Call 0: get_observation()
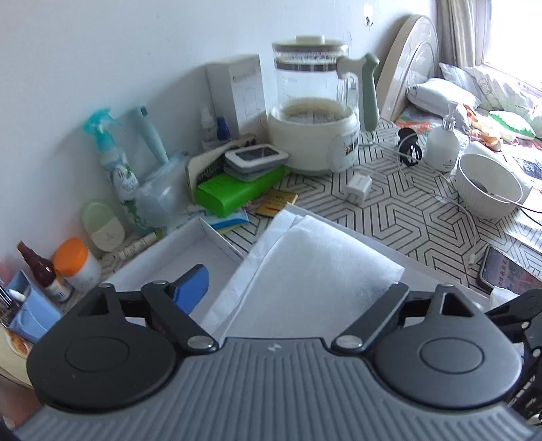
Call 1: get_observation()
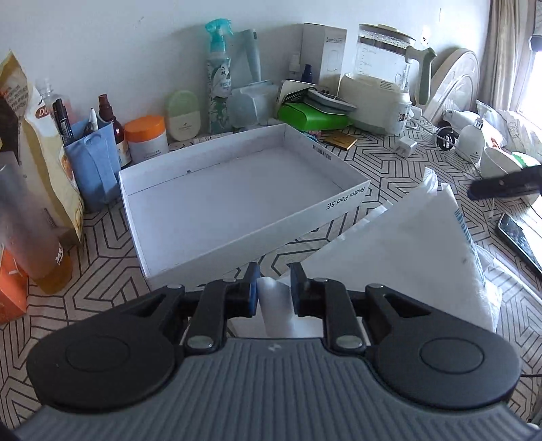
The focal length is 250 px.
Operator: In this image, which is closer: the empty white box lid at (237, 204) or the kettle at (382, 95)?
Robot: the empty white box lid
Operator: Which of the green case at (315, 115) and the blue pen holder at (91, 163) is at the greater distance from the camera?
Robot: the green case
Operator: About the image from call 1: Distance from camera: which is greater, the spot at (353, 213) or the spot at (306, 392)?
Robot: the spot at (353, 213)
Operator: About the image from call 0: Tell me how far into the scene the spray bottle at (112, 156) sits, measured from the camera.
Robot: around 30.0 cm
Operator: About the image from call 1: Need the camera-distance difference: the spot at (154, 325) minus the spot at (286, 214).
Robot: around -23.2 cm
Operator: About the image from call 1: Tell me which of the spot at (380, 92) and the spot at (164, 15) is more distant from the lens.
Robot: the spot at (380, 92)
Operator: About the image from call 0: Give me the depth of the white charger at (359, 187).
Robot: around 38.0 cm
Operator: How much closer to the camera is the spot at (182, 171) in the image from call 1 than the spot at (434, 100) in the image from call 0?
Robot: 66.9 cm
